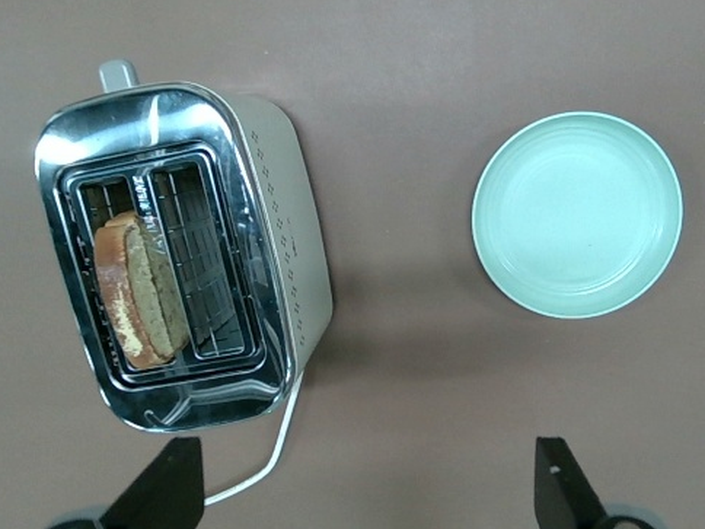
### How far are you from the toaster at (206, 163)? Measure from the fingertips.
About 27.2 cm.

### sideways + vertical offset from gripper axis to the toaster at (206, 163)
12.5 cm to the left, then 9.1 cm up.

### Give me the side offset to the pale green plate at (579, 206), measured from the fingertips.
17.8 cm to the right.

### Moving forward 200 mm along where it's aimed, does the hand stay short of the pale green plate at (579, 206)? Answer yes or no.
Yes.

